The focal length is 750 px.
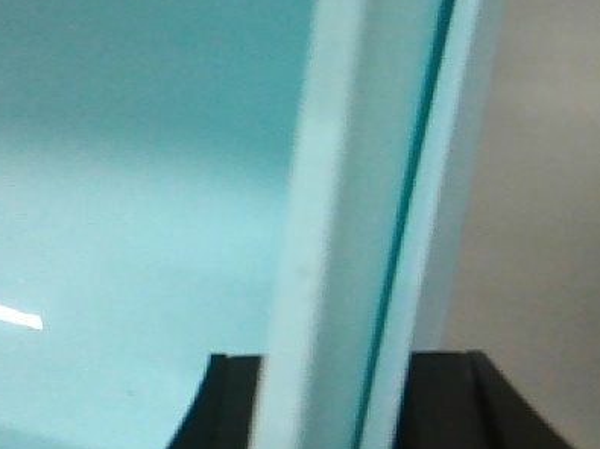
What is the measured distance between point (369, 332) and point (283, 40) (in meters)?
0.13

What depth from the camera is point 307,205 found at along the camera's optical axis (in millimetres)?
71

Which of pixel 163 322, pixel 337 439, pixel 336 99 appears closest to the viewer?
pixel 336 99

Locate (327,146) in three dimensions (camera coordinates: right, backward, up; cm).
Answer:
(0.3, -7.0, 0.7)

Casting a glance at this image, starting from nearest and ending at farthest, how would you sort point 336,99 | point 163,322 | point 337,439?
1. point 336,99
2. point 337,439
3. point 163,322

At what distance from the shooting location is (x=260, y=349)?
0.730ft

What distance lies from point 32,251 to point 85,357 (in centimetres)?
3.3

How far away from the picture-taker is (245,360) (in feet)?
0.35

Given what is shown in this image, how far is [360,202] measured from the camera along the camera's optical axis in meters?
0.08

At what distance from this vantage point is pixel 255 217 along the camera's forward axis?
0.22 m

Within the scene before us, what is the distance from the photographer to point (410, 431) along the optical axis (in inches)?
3.66

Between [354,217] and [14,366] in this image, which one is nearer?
[354,217]

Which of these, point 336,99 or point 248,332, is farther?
point 248,332

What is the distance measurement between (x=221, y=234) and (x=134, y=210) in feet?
0.08

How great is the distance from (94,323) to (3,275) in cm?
2.9

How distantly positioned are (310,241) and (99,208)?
15.2 centimetres

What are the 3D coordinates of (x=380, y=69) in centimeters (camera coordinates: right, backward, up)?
(0.9, -7.9, 1.7)

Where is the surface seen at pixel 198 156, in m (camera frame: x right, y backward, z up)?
(-0.029, -0.213, 0.019)

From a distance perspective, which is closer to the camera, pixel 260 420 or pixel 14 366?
pixel 260 420

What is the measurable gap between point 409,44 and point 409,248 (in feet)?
0.10

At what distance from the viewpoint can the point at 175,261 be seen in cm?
21.4

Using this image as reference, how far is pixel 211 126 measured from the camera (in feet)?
0.70

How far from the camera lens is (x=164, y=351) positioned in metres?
0.21
